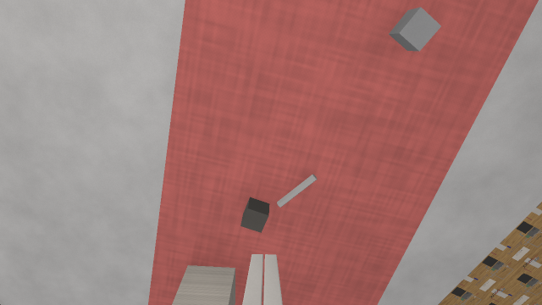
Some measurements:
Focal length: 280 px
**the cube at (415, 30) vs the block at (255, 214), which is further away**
block

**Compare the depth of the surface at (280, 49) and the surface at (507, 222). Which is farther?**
surface at (507, 222)

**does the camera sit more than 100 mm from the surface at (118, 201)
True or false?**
true

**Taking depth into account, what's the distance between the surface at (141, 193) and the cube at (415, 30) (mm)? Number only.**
286

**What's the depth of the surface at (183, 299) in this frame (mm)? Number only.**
278

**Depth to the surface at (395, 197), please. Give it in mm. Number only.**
283

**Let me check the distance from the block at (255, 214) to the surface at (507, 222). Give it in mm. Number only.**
261

